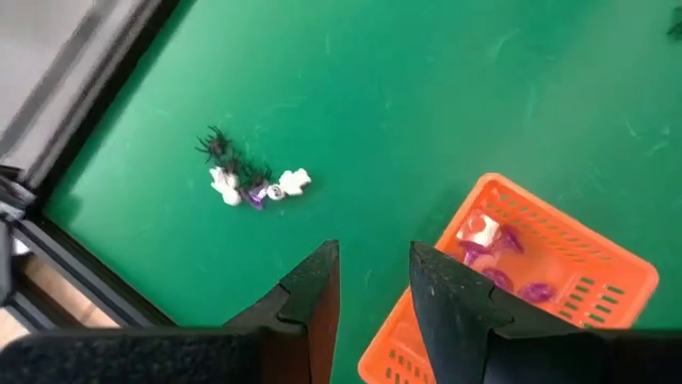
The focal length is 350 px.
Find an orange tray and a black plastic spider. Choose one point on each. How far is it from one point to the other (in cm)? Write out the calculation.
Orange tray: pixel (604, 281), depth ≈ 22.1 cm
Black plastic spider: pixel (216, 144), depth ≈ 30.2 cm
Difference in the image plane ≈ 29.7 cm
Depth difference = 30.2 − 22.1 = 8.1 cm
Total distance = √(difference in the image plane² + depth difference²) = √(29.7² + 8.1²) = 30.8 cm
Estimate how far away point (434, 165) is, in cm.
27.4
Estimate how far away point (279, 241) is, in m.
0.287
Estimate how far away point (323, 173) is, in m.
0.287
